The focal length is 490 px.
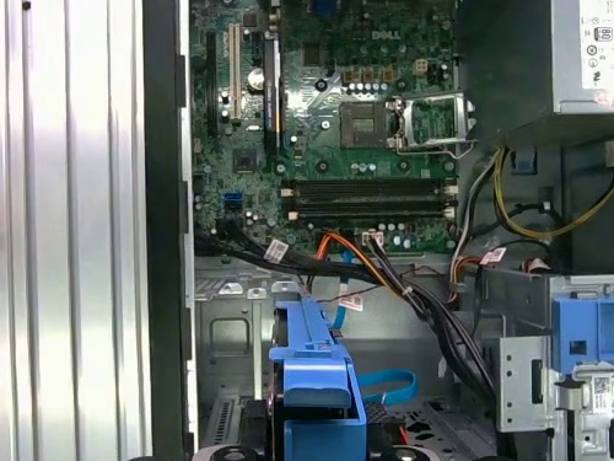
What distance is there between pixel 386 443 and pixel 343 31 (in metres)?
0.406

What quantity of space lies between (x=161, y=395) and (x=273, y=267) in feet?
0.455

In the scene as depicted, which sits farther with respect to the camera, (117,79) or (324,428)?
(117,79)

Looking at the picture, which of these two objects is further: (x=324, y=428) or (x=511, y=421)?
(x=511, y=421)

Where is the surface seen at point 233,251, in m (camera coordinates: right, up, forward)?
(-0.059, -0.017, 0.390)

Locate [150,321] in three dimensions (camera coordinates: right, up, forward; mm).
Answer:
(-93, -54, 283)

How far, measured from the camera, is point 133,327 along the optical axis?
1.486ft

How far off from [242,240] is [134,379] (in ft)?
0.615

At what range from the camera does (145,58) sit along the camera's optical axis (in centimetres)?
28.3

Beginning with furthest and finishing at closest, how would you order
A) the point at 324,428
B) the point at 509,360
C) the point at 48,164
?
the point at 48,164
the point at 509,360
the point at 324,428

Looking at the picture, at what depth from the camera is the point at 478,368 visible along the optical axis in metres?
0.362

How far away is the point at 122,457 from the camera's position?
449 millimetres

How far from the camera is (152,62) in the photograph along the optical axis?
28.4 cm

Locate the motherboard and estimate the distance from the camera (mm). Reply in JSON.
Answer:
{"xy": [343, 119], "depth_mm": 452}

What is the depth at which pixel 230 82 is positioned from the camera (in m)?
0.434

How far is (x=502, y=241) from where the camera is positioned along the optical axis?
47.1 cm

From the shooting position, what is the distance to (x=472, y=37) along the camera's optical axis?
1.451 feet

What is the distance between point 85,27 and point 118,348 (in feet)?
1.010
